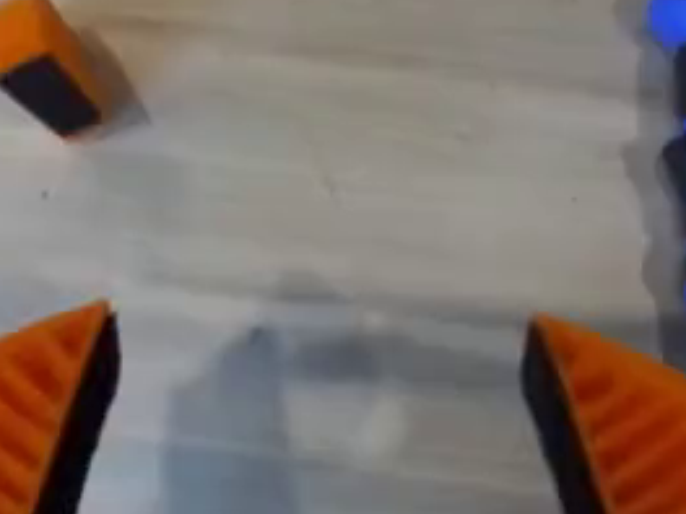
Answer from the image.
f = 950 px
[request] Say the depth of the point at (133, 157). No need to be exact.
[reply] 14 inches
[request] What is the depth value of the point at (518, 42)? No need to be exact.
[reply] 14 inches
[request] So how far away from us is the point at (622, 320) in this picture? No need to be exact.
[reply] 14 inches
